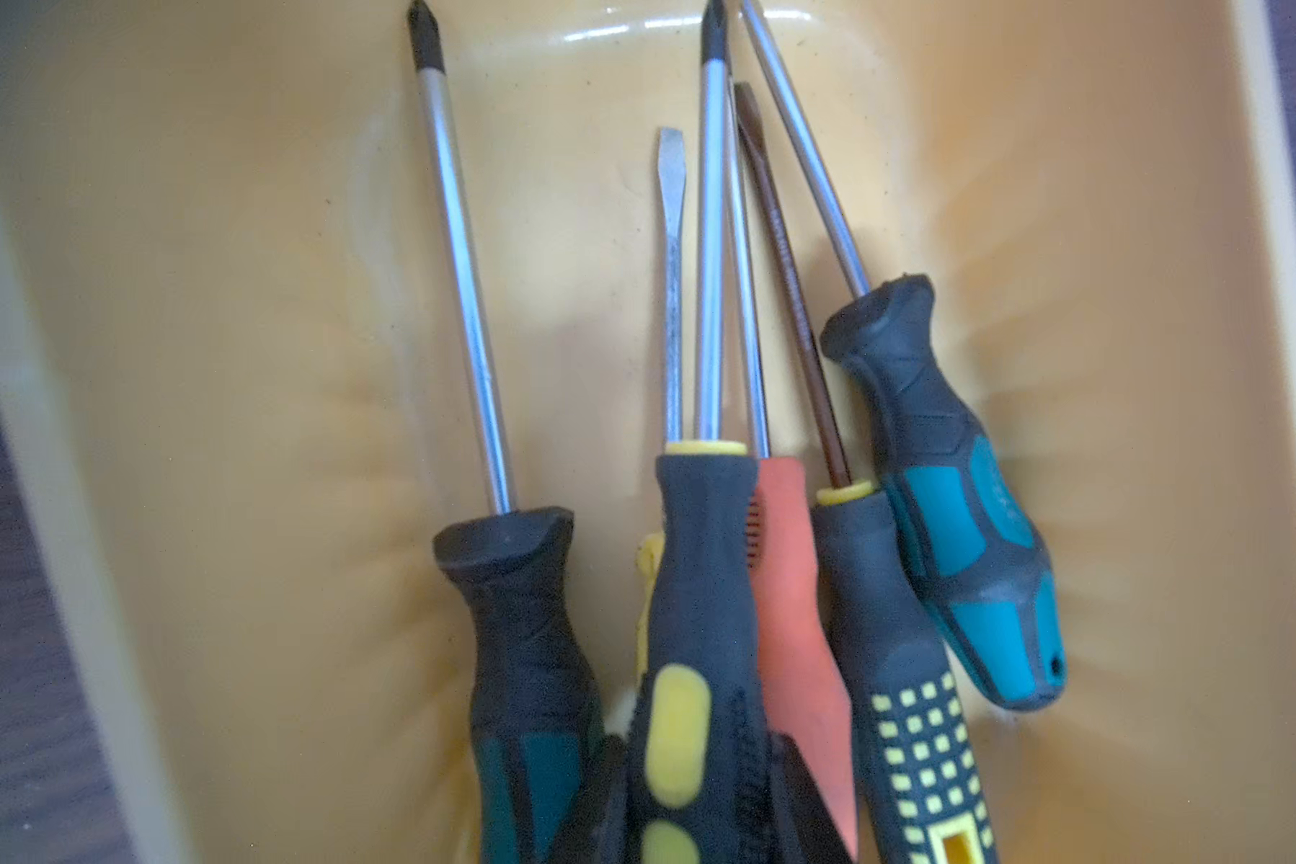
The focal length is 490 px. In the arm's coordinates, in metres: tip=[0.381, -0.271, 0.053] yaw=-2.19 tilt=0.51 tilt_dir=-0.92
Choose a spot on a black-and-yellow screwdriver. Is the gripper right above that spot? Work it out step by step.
Black-and-yellow screwdriver: at (701, 598)
Spot straight below the gripper: (692, 741)
Offset right in the picture ≈ 0.000 m
Offset up in the picture ≈ 0.029 m
Picture right, in the arm's axes = (cos(yaw), sin(yaw)) = (cos(-2.19), sin(-2.19)) = (-0.580, -0.814)
Picture up, in the arm's axes = (-sin(yaw), cos(yaw)) = (0.814, -0.580)
Move = offset right × picture right + offset up × picture up = 0.000 × (-0.580, -0.814) + 0.029 × (0.814, -0.580) = (0.024, -0.017) m
Goal = tip + move = (0.381, -0.271) + (0.024, -0.017) = (0.405, -0.288) m
Distance to move = √(0.024² + (-0.017)²) = 0.029 m
Lined up (within 0.02 m)? 0.029 ≥ 0.02, so no
